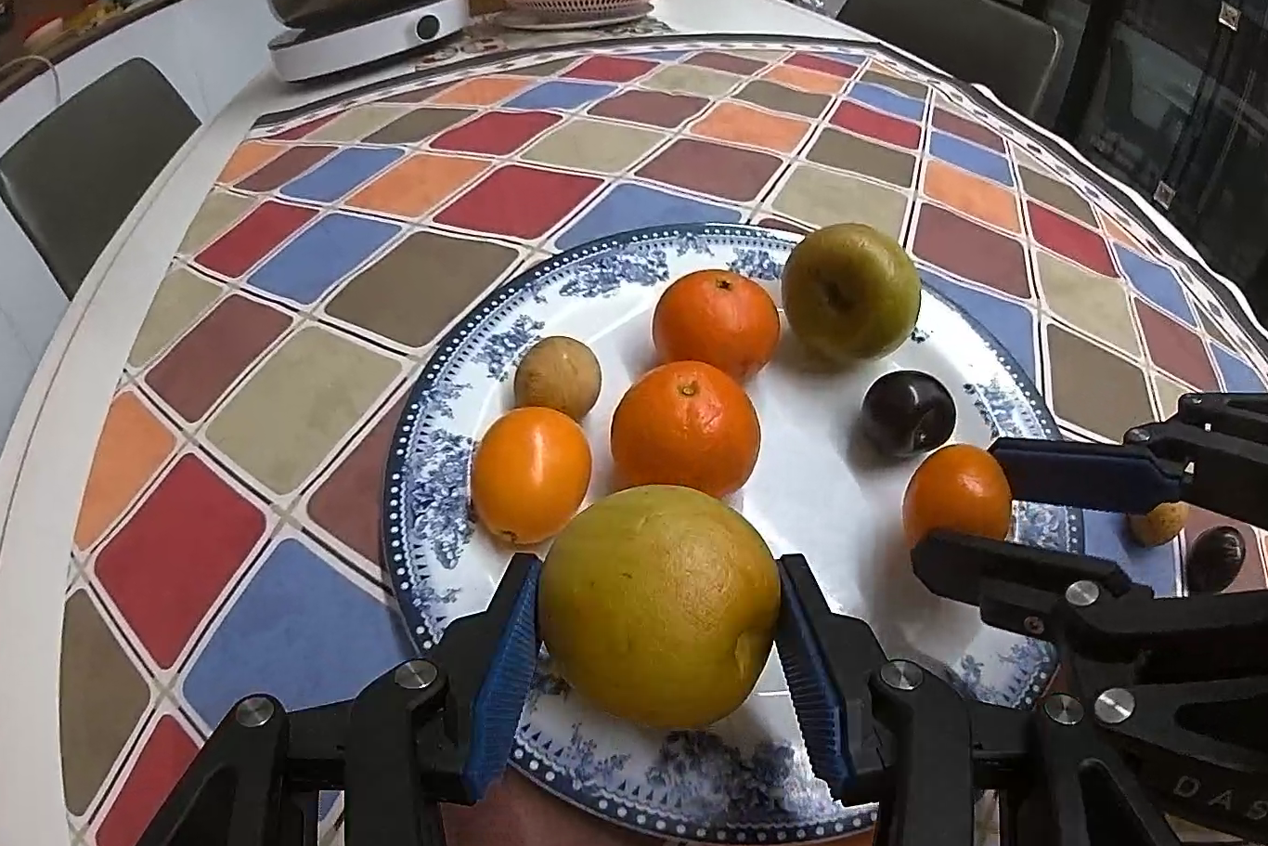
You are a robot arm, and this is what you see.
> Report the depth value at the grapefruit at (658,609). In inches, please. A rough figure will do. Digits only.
3
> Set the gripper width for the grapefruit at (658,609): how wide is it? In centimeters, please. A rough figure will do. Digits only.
4
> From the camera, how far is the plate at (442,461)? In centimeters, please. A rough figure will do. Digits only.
16
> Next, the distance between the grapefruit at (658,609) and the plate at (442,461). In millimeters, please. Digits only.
97
